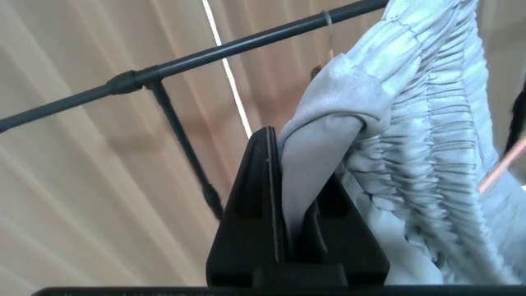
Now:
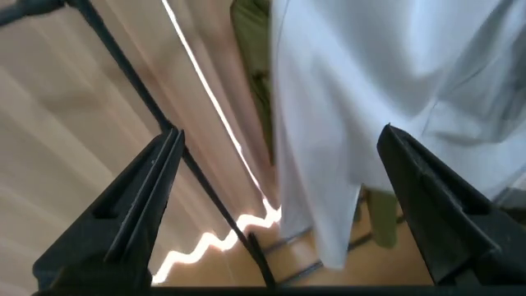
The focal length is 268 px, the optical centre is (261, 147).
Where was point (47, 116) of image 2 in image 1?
[112, 154]
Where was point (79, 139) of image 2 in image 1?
[133, 176]
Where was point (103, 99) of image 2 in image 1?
[161, 146]
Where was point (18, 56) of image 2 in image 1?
[102, 106]
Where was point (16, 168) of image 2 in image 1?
[79, 193]
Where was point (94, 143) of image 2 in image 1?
[145, 181]
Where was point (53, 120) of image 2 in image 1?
[116, 158]
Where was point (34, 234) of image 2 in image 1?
[80, 250]
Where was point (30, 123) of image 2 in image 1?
[98, 159]
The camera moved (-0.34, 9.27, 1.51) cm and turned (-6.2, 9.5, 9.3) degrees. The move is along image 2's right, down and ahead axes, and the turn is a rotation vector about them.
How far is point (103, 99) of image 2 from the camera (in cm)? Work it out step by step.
In image 1: (161, 146)
Lens distortion: small
Corrected for the turn = (161, 146) rotated by (6.2, -9.5, -9.3) degrees = (105, 137)
Shift in y = 137 - 99 = 38 px
Pixels from centre = 137 - 147 = -10 px
Depth = (focal length · move down - pixels from centre · move ahead) / shift = (268 · 9.27 - (-10) · 1.51) / 38 = (2484.36 - (-15.1)) / 38 = 2499.46 / 38 = 65.8 cm
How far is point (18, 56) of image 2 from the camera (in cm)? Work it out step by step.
In image 1: (102, 106)
Lens distortion: small
Corrected for the turn = (102, 106) rotated by (6.2, -9.5, -9.3) degrees = (23, 103)
Shift in y = 103 - 56 = 47 px
Pixels from centre = 103 - 147 = -44 px
Depth = (focal length · move down - pixels from centre · move ahead) / shift = (268 · 9.27 - (-44) · 1.51) / 47 = (2484.36 - (-66.44)) / 47 = 2550.8 / 47 = 54.3 cm
